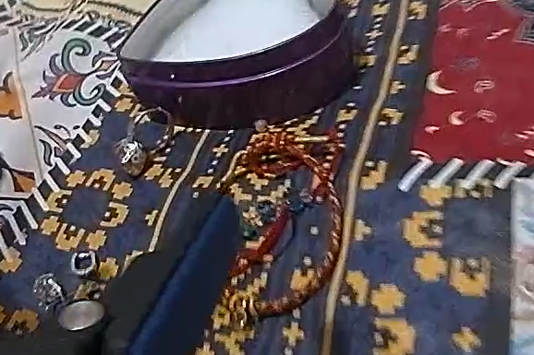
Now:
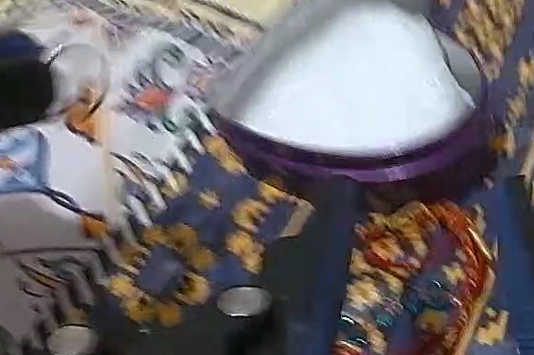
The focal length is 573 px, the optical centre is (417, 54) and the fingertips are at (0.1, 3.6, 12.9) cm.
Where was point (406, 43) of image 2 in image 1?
out of view
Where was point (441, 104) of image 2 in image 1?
[308, 21]
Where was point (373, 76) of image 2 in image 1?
[251, 20]
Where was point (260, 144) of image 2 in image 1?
[165, 73]
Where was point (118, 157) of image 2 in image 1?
[40, 129]
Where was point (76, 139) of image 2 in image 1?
[0, 120]
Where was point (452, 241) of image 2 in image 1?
[326, 143]
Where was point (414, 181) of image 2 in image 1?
[291, 72]
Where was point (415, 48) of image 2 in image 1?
out of view
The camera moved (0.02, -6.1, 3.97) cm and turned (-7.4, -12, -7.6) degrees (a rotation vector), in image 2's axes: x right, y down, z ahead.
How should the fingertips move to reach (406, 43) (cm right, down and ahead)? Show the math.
Match in image 1: out of view, so can't triangulate
Depth by eye ≈ 21.8 cm
Right of the camera = (x - centre x) × depth / focal length = (406 - 417) × 21.8 / 573 = -0.4 cm
Down from the camera = (y - centre y) × depth / focal length = (43 - 54) × 21.8 / 573 = -0.4 cm
Offset = (right, down, depth) - fingertips = (-0.4, -0.4, 21.8) - (0.1, 3.6, 12.9) = (-0.5, -4.0, 8.9) cm
Would the fingertips close on that exact spot? no
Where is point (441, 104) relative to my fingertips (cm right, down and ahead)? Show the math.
Match in image 1: (308, 21)
Lens distortion: small
Corrected for the turn = (308, 21) rotated by (7.4, 12, 7.6) degrees = (439, -59)
Disparity in y = -59 - 104 = -163 px
Pixels from centre = -59 - 54 = -113 px
Depth = (focal length × move down - pixels from centre × move ahead) / disparity = (573 × (-6.1) - (-113) × 3.97) / (-163) = (-3495.3 - (-448.61)) / (-163) = -3046.69 / (-163) = 18.7 cm
Right of the camera = (x - centre x) × depth / focal length = (441 - 417) × 18.7 / 573 = 0.8 cm
Down from the camera = (y - centre y) × depth / focal length = (104 - 54) × 18.7 / 573 = 1.6 cm
Offset = (right, down, depth) - fingertips = (0.8, 1.6, 18.7) - (0.1, 3.6, 12.9) = (0.7, -2.0, 5.8) cm
Would the fingertips close on that exact spot? no
